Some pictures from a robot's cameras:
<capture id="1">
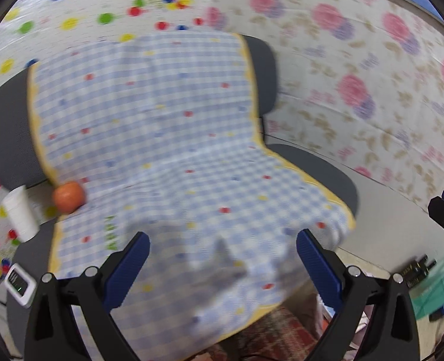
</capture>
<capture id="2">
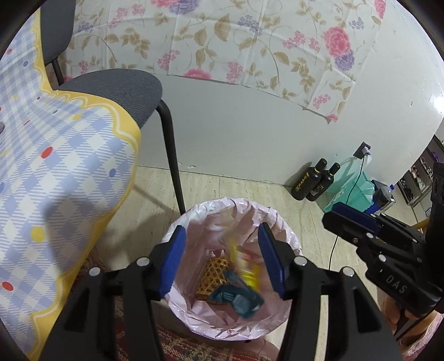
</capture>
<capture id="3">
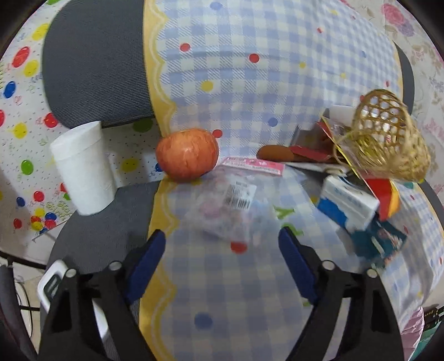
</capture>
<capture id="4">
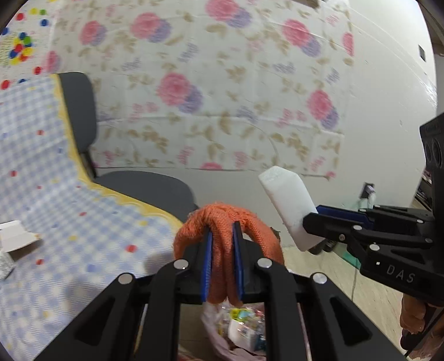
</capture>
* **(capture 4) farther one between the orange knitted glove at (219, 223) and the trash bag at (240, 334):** trash bag
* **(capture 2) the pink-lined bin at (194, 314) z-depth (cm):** 21.8
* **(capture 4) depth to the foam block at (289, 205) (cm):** 13.9
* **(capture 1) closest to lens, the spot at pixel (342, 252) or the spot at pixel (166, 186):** spot at pixel (166, 186)
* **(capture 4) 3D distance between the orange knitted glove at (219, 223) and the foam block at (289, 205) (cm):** 6.3
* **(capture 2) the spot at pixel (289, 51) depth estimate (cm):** 34.4
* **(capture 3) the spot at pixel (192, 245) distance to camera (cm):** 16.3
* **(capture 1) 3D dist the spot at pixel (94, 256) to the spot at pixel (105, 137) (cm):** 24.3
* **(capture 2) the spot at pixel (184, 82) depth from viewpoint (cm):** 43.1
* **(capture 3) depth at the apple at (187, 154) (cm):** 19.3
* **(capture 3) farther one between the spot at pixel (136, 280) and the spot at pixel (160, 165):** spot at pixel (160, 165)
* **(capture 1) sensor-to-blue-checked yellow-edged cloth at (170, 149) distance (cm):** 44.6
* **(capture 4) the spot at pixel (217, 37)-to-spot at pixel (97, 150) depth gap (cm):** 14.7
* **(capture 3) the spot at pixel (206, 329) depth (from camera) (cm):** 10.4
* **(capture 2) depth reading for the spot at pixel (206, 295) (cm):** 37.5
